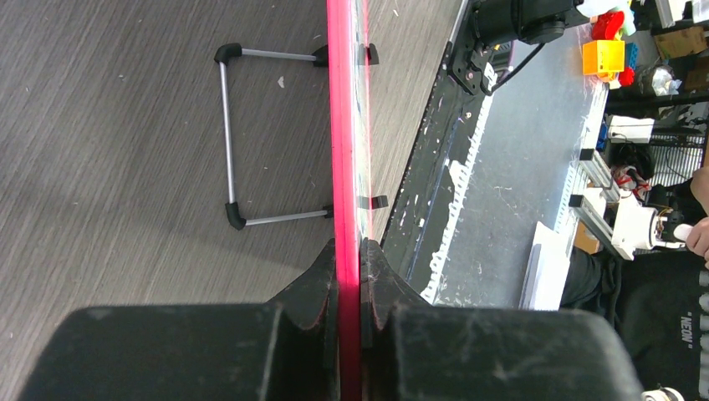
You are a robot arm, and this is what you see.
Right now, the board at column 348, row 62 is 3 inches from the gripper tips.
